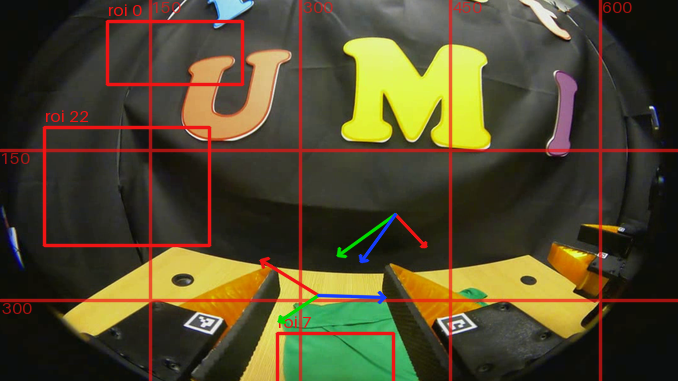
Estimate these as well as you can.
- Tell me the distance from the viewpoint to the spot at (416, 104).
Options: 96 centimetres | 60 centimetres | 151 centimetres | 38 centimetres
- 38 centimetres
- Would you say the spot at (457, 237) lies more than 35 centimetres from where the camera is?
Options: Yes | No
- Yes
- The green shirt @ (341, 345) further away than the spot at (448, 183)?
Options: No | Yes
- No
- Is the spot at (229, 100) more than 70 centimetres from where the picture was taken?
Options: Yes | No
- No
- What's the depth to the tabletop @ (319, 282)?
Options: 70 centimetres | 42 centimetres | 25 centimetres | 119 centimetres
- 42 centimetres
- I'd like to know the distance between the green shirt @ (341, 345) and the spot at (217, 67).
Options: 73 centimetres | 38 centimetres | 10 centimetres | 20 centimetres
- 73 centimetres
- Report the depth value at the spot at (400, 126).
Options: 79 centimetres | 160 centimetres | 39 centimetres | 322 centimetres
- 39 centimetres
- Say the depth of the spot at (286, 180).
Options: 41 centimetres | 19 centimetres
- 41 centimetres
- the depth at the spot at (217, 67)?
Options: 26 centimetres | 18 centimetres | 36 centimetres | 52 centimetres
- 36 centimetres
